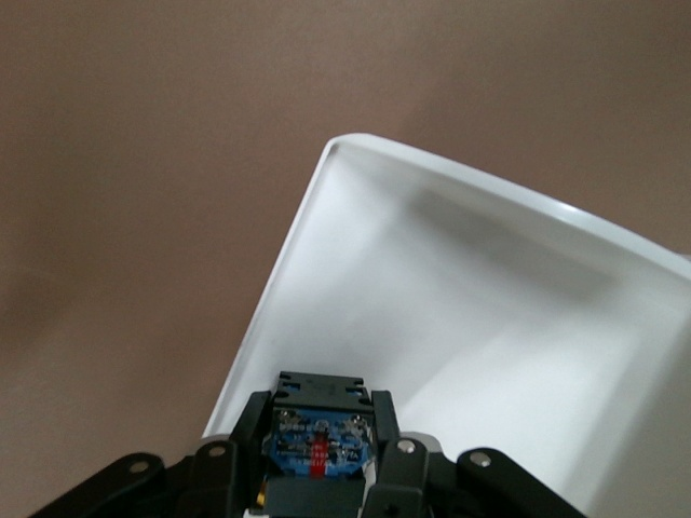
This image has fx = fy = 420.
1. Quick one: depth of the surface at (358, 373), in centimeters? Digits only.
15.9
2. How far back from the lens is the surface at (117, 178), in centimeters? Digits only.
28.0
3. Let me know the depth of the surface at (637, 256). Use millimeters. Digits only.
117
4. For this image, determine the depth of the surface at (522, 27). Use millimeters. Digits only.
298
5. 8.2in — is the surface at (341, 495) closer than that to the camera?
yes
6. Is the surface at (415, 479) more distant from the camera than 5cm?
yes
